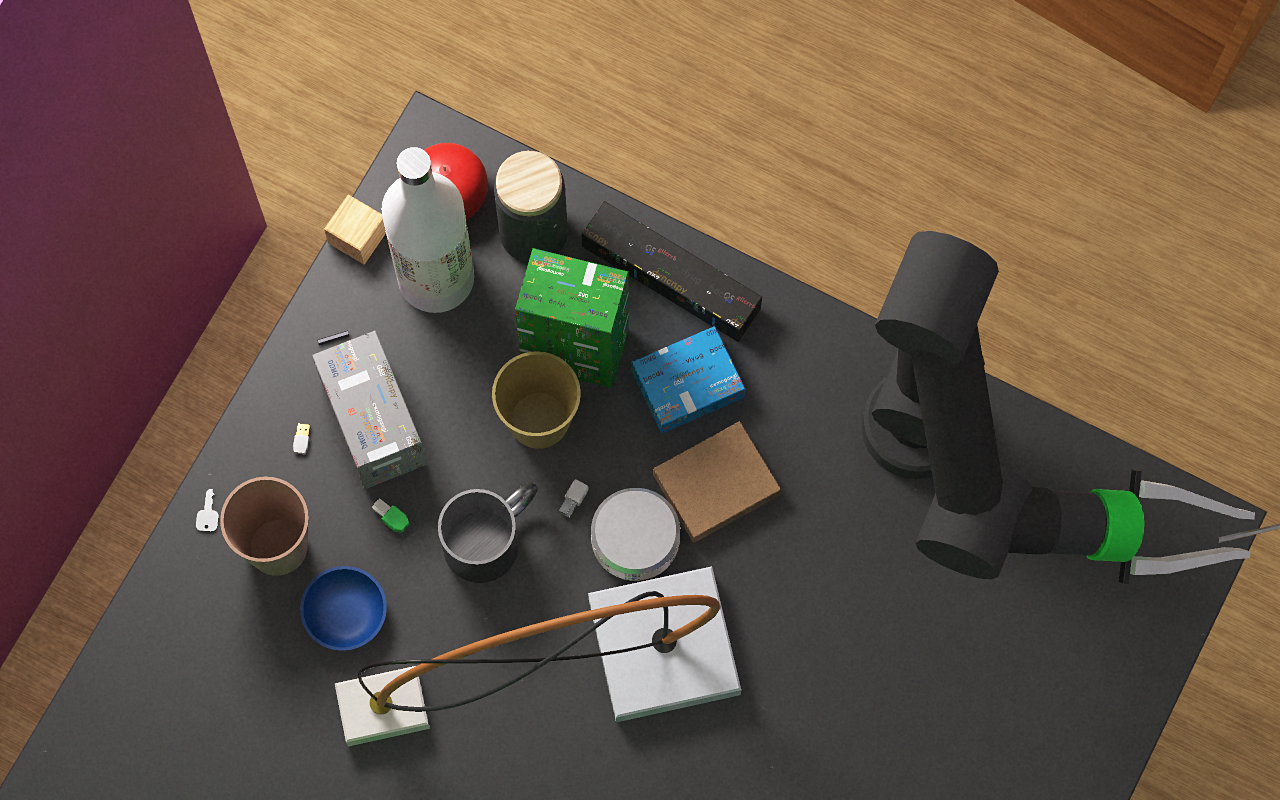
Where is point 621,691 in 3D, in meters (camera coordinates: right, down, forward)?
(-0.017, 0.273, 2.642)

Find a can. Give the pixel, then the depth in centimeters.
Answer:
(635,534), 267.9 centimeters

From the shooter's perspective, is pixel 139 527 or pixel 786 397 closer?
pixel 786 397

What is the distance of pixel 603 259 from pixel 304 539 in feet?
1.381

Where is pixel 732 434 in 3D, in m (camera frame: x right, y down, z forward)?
(0.089, 0.033, 2.723)

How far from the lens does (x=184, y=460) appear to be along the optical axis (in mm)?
3542

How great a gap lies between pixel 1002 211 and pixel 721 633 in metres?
1.157

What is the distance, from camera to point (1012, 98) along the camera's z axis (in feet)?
12.106

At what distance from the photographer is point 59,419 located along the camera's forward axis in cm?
323.3

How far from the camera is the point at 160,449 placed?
354.6 cm

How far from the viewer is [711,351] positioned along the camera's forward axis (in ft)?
8.986

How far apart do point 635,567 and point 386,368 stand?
0.993 ft

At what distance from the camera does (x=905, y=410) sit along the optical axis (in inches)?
101.36

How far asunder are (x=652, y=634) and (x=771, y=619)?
11.9 centimetres

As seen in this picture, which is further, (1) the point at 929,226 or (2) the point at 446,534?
(1) the point at 929,226

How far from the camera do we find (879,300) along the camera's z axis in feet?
11.836

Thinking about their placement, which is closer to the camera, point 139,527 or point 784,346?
point 784,346

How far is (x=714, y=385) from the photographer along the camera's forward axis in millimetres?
2729
